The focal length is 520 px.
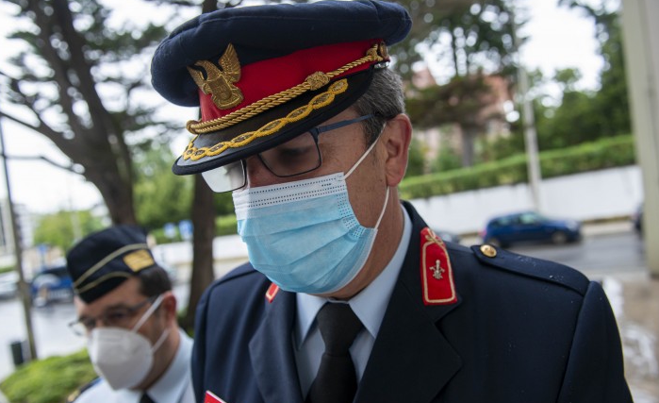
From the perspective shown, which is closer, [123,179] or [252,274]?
[252,274]

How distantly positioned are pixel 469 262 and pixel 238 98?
74cm

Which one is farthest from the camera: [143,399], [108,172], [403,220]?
[108,172]

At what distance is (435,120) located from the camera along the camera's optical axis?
12.1m

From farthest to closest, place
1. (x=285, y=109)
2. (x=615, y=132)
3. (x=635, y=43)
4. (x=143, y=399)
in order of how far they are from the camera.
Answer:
(x=615, y=132) → (x=635, y=43) → (x=143, y=399) → (x=285, y=109)

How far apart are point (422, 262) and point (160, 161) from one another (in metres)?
41.9

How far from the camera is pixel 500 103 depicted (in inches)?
894

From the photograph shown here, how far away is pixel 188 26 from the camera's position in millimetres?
1152

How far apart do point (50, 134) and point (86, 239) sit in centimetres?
275

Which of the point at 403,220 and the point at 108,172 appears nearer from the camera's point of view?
the point at 403,220

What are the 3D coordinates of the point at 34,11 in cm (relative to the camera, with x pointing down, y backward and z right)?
(-193, -529, -301)

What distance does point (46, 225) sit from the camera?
43.4 meters

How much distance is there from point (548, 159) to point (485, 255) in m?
23.6

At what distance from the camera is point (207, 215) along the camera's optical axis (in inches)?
287

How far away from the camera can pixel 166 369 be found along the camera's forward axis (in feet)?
7.60

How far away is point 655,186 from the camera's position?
29.1ft

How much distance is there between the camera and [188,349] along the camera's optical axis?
2.43 metres

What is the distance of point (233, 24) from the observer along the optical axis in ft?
3.58

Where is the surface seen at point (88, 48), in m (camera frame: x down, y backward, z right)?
(-1.85, -6.30, -2.93)

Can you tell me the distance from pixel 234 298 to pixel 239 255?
24122 millimetres

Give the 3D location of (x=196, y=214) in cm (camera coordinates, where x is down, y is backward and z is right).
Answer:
(18, -731, -186)

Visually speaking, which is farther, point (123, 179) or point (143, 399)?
point (123, 179)

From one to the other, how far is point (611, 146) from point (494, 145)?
7.16m
